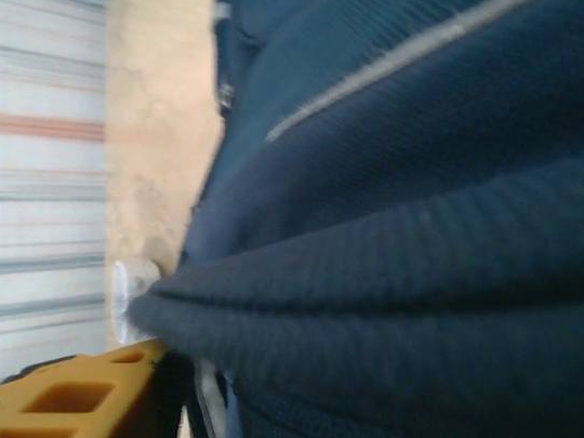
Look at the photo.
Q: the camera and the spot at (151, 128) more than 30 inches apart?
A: no
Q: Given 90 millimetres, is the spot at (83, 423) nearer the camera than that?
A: yes
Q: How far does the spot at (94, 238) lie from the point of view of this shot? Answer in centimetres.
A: The spot at (94, 238) sits about 73.1 centimetres away.
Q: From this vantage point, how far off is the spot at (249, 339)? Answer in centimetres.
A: 6.8 centimetres.
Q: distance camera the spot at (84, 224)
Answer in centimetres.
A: Roughly 72.0 centimetres from the viewpoint.
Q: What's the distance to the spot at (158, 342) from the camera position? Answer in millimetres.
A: I'd say 86 millimetres.
